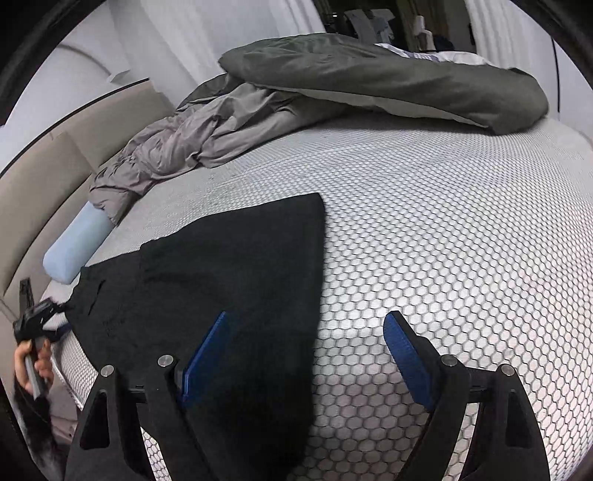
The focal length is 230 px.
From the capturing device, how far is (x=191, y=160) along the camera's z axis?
23.17 inches

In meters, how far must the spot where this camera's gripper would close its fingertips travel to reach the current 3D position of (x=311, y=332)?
0.04

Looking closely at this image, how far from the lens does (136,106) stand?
3.474 feet

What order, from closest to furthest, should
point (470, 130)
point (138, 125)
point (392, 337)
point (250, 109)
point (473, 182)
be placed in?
point (392, 337)
point (473, 182)
point (470, 130)
point (250, 109)
point (138, 125)

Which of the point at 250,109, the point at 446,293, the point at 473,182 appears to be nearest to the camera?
the point at 446,293

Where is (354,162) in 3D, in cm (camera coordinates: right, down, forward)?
(8.1, -14.0, 33.0)

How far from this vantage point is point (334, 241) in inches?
8.97

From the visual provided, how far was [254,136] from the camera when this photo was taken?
0.52 metres

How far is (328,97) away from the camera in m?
0.39

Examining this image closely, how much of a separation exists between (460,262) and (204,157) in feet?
2.12

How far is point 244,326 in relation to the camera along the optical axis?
174 millimetres

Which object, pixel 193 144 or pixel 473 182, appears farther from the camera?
pixel 193 144

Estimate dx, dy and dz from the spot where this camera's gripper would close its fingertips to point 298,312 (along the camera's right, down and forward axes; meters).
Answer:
(-0.005, 0.011, 0.046)

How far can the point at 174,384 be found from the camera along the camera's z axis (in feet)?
0.20

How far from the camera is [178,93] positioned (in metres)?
1.28

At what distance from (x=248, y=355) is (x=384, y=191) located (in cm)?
23.3

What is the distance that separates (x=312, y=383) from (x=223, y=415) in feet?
0.23

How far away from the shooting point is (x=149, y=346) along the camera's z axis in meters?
0.19

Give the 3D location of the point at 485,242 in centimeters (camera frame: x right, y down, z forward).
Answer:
(17.2, -0.8, 16.3)

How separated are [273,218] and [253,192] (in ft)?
0.46

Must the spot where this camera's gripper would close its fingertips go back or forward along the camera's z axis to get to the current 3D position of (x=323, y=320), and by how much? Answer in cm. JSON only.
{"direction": "forward", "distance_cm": 4.4}

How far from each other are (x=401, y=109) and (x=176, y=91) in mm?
1825

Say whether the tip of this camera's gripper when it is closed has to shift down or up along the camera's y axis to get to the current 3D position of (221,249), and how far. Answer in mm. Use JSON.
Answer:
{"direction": "up", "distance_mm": 39}

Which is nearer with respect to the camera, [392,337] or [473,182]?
[392,337]

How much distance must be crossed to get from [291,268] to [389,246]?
0.09 metres

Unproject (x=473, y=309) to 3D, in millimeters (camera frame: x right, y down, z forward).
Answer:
(129, 44, 133)

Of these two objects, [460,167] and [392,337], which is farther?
[460,167]
